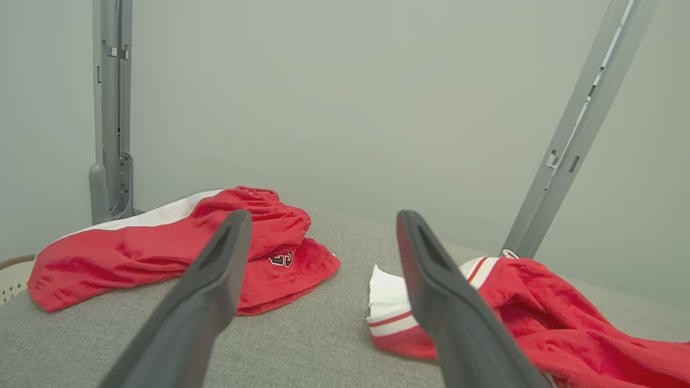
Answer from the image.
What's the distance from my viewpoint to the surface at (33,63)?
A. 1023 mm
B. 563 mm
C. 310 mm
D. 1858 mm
B. 563 mm
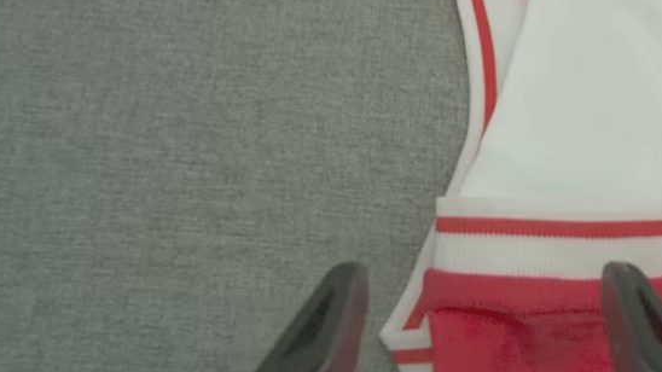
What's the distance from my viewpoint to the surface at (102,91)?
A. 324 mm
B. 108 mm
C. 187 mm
C. 187 mm
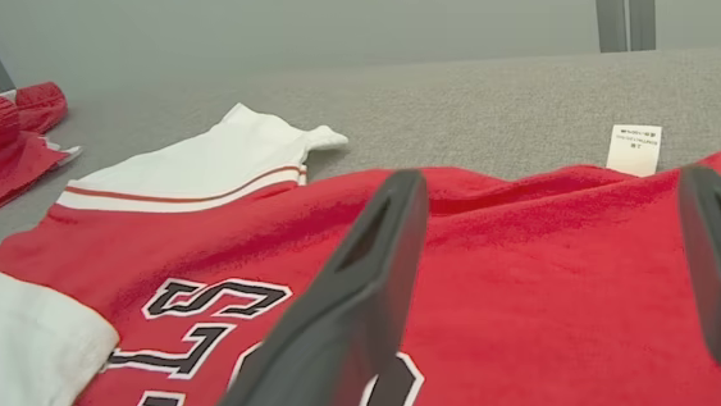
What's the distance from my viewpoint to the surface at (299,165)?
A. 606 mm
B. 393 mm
B. 393 mm
